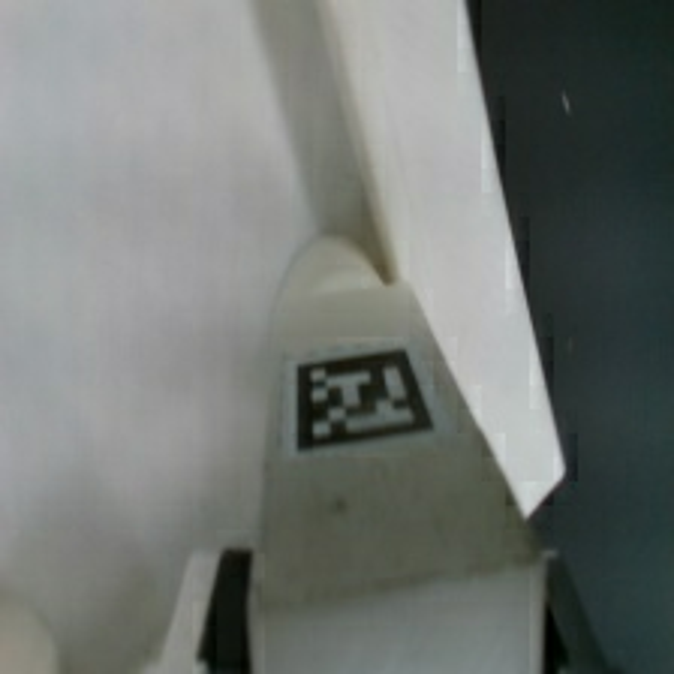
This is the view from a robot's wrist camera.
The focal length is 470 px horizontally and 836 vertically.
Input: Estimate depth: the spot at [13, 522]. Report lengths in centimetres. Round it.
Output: 14 cm
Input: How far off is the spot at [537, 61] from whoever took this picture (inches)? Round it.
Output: 6 in
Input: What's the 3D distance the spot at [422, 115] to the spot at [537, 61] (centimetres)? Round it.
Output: 5 cm
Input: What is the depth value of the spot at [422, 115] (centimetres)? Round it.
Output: 11 cm
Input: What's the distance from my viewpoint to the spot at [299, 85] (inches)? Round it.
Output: 5 in
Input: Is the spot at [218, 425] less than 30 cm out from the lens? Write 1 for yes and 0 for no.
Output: 1
